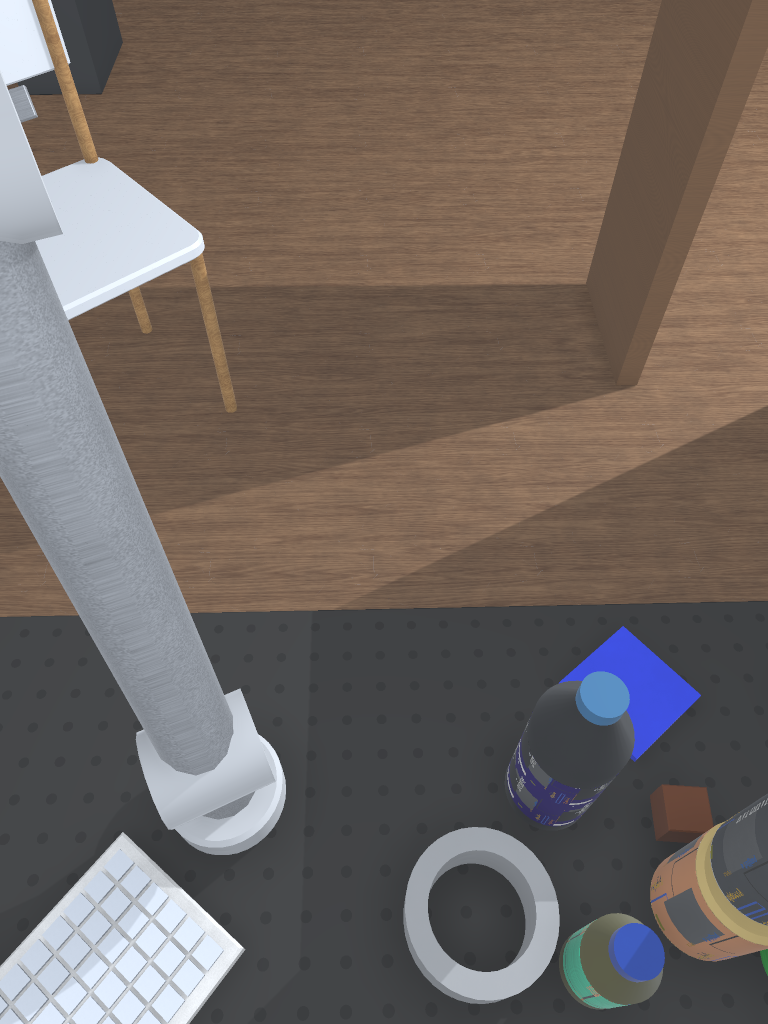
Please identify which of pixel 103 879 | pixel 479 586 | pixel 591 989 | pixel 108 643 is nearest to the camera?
pixel 108 643

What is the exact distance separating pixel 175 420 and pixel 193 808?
4.527ft

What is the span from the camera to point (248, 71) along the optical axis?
2.805 m

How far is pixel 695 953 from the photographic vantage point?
531mm

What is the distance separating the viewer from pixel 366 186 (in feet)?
7.714

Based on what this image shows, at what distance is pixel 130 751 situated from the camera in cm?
63.3

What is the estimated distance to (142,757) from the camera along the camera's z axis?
49.7 centimetres

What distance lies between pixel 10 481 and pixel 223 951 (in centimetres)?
39.0

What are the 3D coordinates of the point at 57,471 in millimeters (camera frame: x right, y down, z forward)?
(-144, -18, 328)

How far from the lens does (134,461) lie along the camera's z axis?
169.0 centimetres

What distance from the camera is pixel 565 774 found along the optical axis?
19.18 inches

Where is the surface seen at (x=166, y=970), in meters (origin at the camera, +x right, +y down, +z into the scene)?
(-0.154, 0.324, 0.525)

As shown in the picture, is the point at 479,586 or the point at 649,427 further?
the point at 649,427

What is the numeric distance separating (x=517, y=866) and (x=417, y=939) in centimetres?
8.7

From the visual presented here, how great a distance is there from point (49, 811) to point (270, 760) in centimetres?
18.7

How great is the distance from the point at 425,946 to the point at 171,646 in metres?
0.279

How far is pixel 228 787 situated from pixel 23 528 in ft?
4.177

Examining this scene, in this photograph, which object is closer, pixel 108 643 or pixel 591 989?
pixel 108 643

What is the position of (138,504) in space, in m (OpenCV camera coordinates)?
(-0.124, -0.004, 0.375)

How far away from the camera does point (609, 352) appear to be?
1876 millimetres

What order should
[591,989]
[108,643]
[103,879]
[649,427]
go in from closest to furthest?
[108,643] < [591,989] < [103,879] < [649,427]

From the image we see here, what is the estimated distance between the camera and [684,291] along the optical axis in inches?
80.76
